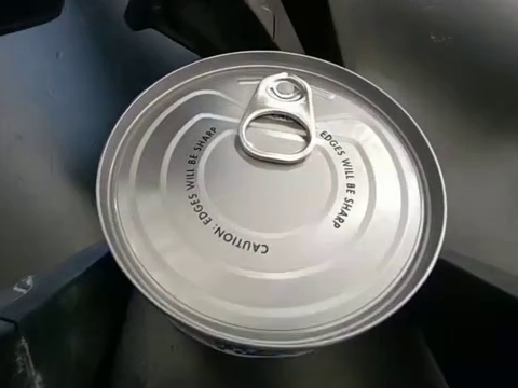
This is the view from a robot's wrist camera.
Would a 39 mm slot accommodate the silver-lidded tin widthwise? Write 1 for yes and 0 for no.
0
